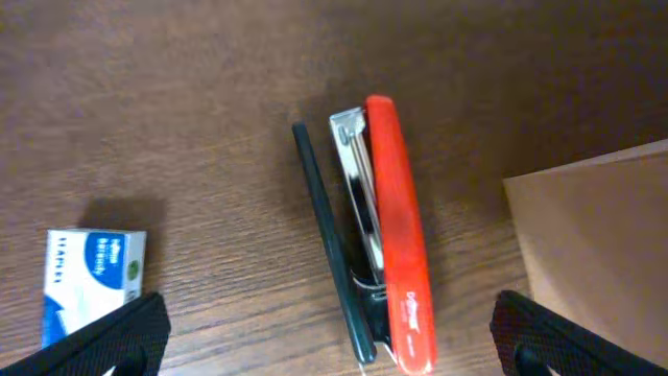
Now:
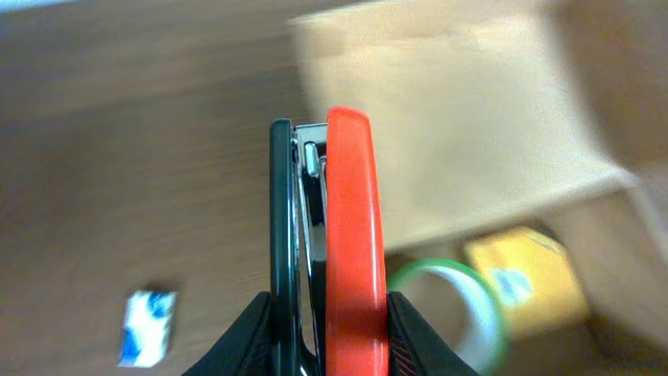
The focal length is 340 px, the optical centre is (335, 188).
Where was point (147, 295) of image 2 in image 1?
[85, 233]
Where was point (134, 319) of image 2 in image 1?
[62, 282]
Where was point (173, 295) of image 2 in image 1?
[150, 229]
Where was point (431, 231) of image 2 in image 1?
out of view
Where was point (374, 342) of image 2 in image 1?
moved
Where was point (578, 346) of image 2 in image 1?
out of view
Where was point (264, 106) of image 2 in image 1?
out of view
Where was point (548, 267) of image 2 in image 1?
out of view
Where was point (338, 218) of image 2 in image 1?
moved
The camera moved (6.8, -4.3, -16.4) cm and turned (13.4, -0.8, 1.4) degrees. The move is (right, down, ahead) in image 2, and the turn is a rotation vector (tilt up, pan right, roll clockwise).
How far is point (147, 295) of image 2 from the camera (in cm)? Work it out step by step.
Same point in image 1: (85, 233)
Lens distortion: small
With the camera's turn undone = (85, 233) rotated by (-13.4, 0.8, -1.4) degrees = (79, 324)
Shift in x = 79 - 147 = -68 px
Pixels from centre = 79 - 335 = -256 px
Depth = (focal length * move right - pixels from centre * move ahead) / shift = (340 * 6.8 - (-256) * (-16.4)) / (-68) = (2312 - 4198.4) / (-68) = -1886.4 / (-68) = 27.7 cm
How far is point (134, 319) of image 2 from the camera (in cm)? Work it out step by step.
Same point in image 1: (62, 282)
Lens distortion: small
With the camera's turn undone = (62, 282) rotated by (-13.4, 0.8, -1.4) degrees = (46, 381)
Shift in x = 46 - 134 = -88 px
Pixels from centre = 46 - 335 = -289 px
Depth = (focal length * move right - pixels from centre * move ahead) / shift = (340 * 6.8 - (-289) * (-16.4)) / (-88) = (2312 - 4739.6) / (-88) = -2427.6 / (-88) = 27.6 cm
